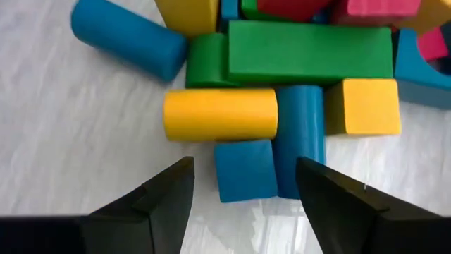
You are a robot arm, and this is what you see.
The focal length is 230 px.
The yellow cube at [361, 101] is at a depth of 12 centimeters.
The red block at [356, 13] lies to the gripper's right.
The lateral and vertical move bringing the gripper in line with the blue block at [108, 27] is 8 centimeters left and 6 centimeters up.
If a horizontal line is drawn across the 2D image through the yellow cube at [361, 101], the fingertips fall below it.
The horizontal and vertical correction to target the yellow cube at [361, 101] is 6 centimeters right and 3 centimeters up.
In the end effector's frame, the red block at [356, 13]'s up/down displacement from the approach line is 7 centimeters up.
